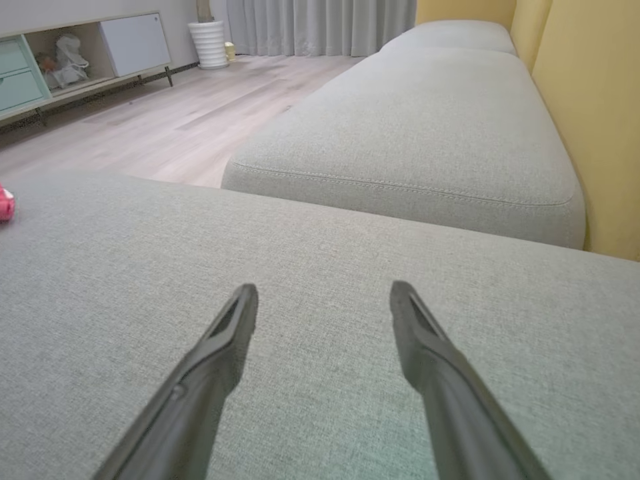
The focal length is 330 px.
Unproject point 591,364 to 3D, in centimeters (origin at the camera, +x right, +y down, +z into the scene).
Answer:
(15.1, 6.9, 17.4)

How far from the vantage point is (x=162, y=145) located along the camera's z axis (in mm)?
1612

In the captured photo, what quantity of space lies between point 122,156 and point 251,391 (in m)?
1.675

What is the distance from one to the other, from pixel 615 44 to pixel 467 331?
60.1cm

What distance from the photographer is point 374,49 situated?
336.1 centimetres

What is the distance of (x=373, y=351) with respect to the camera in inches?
7.28

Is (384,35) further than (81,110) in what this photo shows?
Yes

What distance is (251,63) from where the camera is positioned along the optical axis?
11.205 ft

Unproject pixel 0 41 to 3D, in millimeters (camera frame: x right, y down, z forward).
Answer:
(-1601, -998, 1614)

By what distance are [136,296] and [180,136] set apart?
167.3cm

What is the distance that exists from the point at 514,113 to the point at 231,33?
4008 millimetres

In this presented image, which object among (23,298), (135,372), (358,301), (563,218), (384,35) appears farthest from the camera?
(384,35)

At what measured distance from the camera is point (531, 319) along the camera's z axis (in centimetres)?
20.3

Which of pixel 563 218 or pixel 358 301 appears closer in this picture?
pixel 358 301

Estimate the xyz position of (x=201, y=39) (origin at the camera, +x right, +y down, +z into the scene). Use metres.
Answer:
(-1.091, -1.832, 3.105)

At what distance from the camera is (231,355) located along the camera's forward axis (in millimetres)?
82

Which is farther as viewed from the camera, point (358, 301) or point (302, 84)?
point (302, 84)

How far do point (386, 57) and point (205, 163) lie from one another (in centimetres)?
81.3

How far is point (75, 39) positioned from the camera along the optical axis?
7.046 feet

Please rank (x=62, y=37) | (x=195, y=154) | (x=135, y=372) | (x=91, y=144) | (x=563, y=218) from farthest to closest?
(x=62, y=37)
(x=91, y=144)
(x=195, y=154)
(x=563, y=218)
(x=135, y=372)

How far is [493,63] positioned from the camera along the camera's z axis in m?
0.982

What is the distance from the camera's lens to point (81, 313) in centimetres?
22.2

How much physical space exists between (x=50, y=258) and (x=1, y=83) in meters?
2.127
